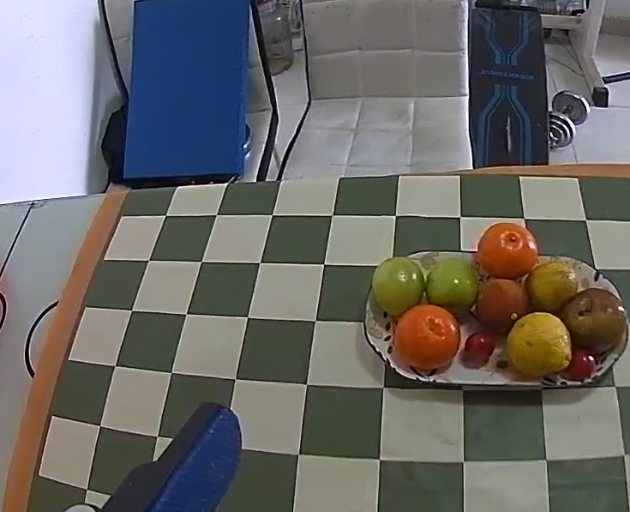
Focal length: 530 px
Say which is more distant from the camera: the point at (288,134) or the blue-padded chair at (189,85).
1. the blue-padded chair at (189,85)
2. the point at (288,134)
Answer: 2
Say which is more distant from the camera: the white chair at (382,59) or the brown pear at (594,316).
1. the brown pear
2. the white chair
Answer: 2
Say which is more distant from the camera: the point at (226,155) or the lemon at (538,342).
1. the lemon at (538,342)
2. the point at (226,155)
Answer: 2
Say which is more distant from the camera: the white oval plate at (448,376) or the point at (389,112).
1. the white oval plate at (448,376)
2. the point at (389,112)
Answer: 2
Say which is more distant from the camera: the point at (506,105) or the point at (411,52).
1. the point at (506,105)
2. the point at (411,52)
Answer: 1
